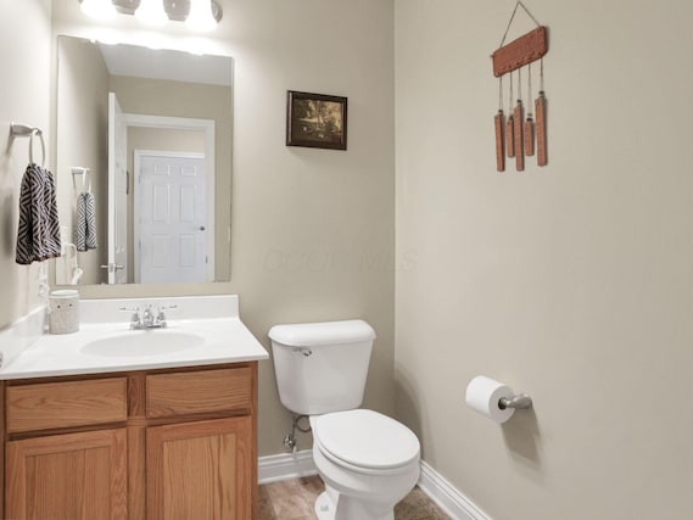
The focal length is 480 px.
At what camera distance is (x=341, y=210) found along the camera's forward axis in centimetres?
236

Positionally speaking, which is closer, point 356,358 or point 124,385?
point 124,385

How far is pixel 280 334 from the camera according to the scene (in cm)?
210

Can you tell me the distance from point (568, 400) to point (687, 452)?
1.12ft

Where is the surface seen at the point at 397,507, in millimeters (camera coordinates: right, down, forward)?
(220, 1065, 2076)

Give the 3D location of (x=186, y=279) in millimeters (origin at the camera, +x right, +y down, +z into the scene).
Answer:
(-709, 87, 2127)

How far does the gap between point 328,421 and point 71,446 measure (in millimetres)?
860

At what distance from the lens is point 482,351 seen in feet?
5.95

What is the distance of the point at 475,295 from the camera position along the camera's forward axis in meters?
1.86

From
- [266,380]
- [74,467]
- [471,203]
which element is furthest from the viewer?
[266,380]

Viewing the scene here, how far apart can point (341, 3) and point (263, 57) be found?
50 centimetres

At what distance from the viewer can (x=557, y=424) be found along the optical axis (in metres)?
1.48

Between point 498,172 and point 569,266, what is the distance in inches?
17.7

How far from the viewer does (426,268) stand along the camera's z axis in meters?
2.19

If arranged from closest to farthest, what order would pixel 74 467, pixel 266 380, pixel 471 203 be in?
pixel 74 467 < pixel 471 203 < pixel 266 380

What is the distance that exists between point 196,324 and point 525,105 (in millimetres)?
1525

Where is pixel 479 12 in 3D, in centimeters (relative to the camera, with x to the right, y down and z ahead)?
(50, -93, 181)

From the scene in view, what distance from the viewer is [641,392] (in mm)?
1224

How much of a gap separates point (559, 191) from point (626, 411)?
64cm

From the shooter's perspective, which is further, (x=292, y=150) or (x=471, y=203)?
(x=292, y=150)

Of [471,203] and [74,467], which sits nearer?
[74,467]

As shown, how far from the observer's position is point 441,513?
2037mm

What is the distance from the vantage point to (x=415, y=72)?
226 cm
